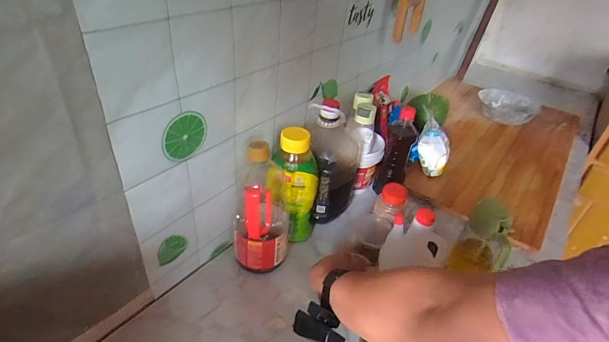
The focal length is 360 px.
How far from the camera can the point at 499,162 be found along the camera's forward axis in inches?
44.06

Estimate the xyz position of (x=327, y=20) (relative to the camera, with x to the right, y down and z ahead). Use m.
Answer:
(0.047, -0.312, 0.748)

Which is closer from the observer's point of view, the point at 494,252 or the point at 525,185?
the point at 494,252

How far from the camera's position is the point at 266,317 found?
24.39 inches

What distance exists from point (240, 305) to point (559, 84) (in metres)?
1.96

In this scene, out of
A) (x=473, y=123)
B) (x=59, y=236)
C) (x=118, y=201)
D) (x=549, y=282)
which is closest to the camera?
(x=549, y=282)

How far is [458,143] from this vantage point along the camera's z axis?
3.912ft

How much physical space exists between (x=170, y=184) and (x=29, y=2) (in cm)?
29.4

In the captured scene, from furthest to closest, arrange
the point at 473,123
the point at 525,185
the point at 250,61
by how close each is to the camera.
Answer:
the point at 473,123 > the point at 525,185 > the point at 250,61

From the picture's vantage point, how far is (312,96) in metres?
0.77

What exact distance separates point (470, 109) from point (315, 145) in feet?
3.17

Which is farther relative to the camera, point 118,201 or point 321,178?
point 321,178

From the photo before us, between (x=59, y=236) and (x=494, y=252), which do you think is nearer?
(x=59, y=236)

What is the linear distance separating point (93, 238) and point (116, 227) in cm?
3.0

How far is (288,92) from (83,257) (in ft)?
1.45

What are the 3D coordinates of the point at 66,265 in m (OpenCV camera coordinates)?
(-0.304, 0.121, 0.461)

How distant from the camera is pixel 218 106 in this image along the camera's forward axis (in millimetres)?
655

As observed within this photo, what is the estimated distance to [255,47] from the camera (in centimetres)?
57.6

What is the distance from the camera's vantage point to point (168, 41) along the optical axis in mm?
443

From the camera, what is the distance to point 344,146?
0.76 m

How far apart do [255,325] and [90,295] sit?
0.827 feet

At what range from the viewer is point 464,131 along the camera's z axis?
1.28 meters

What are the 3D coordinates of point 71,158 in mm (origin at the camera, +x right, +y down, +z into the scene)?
(-256, -13, 396)
